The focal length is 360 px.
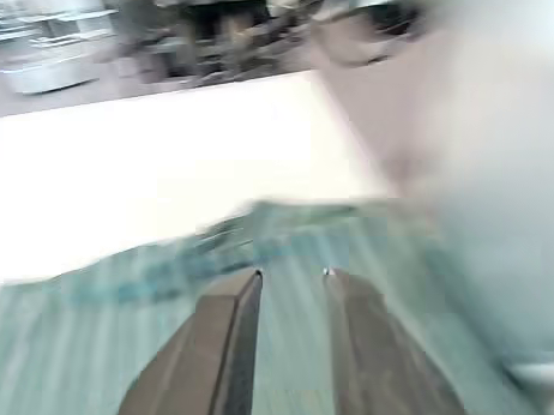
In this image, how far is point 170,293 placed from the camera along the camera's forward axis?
318 millimetres

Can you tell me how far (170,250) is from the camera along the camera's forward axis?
14.10 inches

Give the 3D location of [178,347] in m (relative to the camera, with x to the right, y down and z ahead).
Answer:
(-0.018, 0.026, 0.066)

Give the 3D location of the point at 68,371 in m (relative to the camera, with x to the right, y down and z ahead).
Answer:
(-0.161, 0.127, 0.273)

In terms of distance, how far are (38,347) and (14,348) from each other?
0.071 feet

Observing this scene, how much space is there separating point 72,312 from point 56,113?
488 millimetres

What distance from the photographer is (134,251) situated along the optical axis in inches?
14.38

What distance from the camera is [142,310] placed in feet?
1.012

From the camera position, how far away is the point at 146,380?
6.1 cm

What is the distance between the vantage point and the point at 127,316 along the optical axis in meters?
0.306

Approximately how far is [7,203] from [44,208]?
0.061 m

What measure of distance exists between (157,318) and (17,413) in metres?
0.114

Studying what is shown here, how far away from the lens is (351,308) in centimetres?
7.2

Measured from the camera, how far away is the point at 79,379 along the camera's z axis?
26.6cm

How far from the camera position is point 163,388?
5.9cm

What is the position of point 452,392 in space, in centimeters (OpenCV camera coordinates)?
(3.0, 3.1, 5.8)
